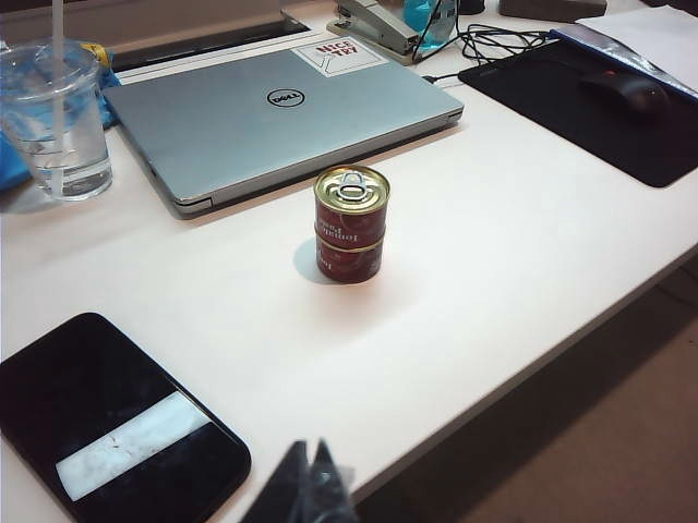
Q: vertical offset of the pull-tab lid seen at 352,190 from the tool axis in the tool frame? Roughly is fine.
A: Down: 2 inches.
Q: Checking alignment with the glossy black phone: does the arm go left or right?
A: left
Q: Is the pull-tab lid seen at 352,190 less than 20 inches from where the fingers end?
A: Yes
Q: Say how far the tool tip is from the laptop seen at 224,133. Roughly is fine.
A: Approximately 17 inches.
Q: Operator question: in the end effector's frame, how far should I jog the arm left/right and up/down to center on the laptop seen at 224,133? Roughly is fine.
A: Left: 5 inches, down: 2 inches.
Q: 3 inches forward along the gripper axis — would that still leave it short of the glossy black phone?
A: Yes
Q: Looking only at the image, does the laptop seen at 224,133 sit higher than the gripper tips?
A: Yes.
